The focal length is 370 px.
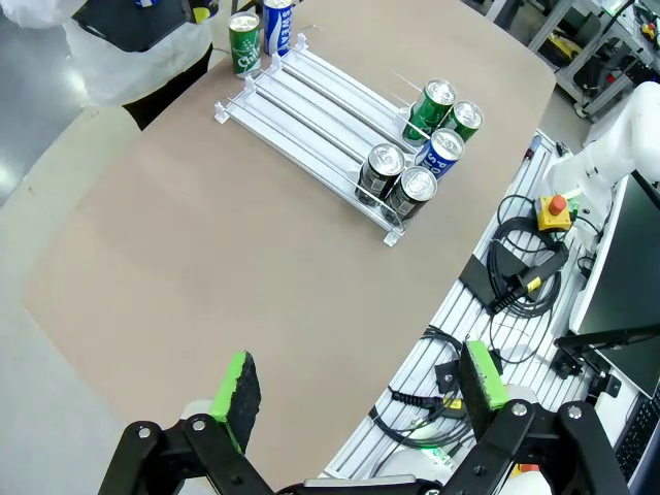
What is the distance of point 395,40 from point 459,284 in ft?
1.777

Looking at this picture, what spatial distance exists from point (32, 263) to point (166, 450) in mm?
1786

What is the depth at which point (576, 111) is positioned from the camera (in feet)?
6.391

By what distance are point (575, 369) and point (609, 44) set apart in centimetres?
220.7

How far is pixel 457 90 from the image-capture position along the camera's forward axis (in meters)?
0.700

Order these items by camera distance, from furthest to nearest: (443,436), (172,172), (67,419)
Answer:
1. (67,419)
2. (443,436)
3. (172,172)

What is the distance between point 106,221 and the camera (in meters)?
0.544

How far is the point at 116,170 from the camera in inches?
22.31

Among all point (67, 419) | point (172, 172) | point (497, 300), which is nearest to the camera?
point (172, 172)

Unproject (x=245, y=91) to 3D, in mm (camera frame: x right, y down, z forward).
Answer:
(-150, -289, 619)

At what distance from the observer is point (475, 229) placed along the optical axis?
626 mm

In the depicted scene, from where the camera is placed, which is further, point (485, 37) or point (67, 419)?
point (67, 419)

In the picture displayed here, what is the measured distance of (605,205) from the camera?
29.39 inches

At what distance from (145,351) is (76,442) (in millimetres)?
1225

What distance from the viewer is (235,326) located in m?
0.536

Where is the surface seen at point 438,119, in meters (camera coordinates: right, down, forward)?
(0.175, -0.212, 0.555)

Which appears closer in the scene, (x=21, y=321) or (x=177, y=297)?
(x=177, y=297)

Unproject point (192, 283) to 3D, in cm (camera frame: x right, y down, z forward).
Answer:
(-20.8, 4.7, 54.1)

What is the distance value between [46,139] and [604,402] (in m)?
2.434

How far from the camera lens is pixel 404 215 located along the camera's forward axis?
54.4 cm

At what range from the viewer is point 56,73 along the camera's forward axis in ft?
5.137

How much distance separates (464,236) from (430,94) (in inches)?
9.82
